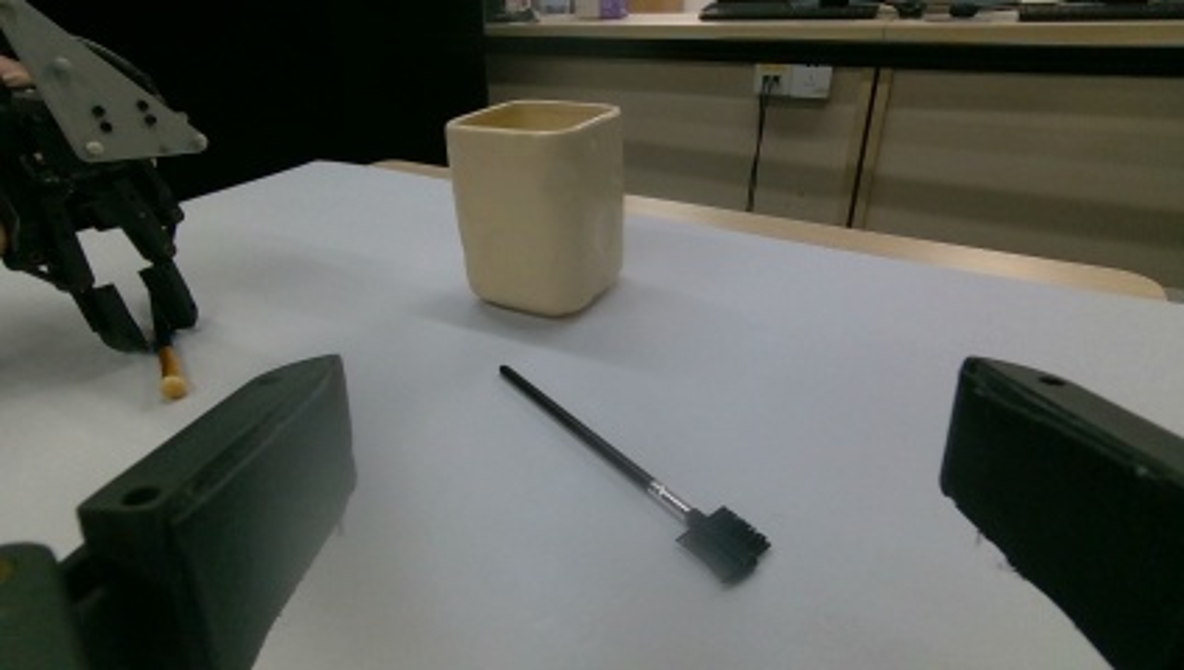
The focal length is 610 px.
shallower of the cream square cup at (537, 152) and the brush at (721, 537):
brush
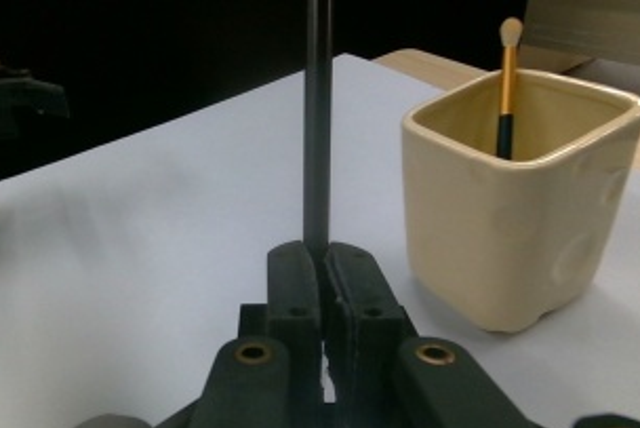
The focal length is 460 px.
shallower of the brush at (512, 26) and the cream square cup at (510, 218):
cream square cup
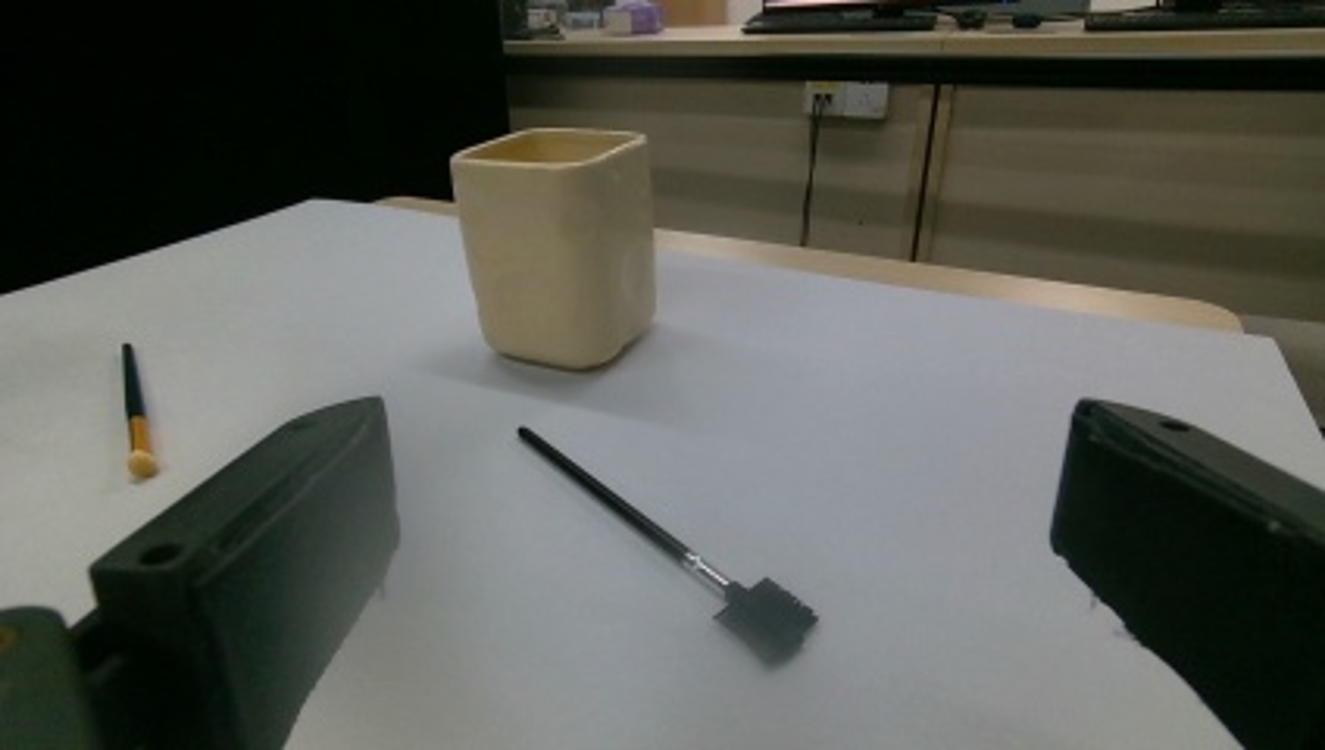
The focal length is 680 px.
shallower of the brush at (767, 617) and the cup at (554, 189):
brush
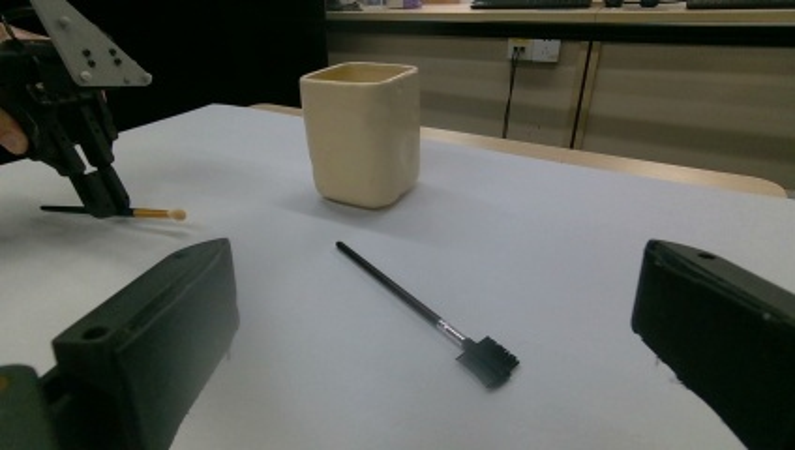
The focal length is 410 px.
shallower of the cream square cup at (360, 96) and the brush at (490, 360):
brush
